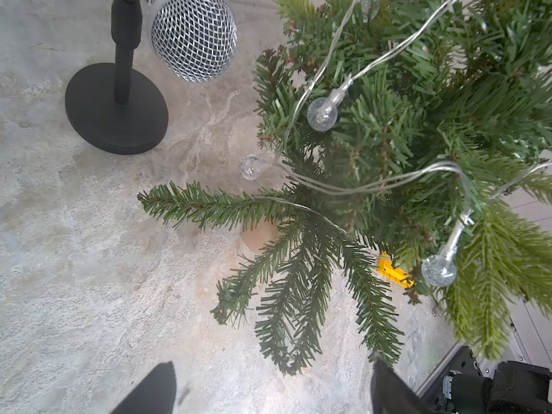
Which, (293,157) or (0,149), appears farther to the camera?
(0,149)

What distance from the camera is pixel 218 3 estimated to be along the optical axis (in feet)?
0.51

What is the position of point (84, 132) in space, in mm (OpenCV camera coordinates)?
(-219, -80, 322)

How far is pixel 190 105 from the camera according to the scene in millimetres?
410

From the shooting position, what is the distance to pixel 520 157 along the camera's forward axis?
0.16 m

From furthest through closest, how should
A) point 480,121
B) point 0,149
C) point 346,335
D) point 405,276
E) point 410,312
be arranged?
point 410,312, point 346,335, point 0,149, point 405,276, point 480,121

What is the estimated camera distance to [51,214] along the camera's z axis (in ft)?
0.95

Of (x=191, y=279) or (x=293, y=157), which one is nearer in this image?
(x=293, y=157)

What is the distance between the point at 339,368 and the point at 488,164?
13.59 inches

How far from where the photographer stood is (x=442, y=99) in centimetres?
16.2

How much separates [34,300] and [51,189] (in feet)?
0.34

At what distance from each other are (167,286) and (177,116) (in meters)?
0.22

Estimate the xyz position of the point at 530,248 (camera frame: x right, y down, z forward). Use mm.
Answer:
(153, 23, 169)

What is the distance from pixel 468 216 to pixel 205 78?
173mm

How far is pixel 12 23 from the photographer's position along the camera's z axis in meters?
0.33

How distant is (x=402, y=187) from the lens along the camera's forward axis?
0.17 meters

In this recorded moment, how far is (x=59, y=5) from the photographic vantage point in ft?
1.18
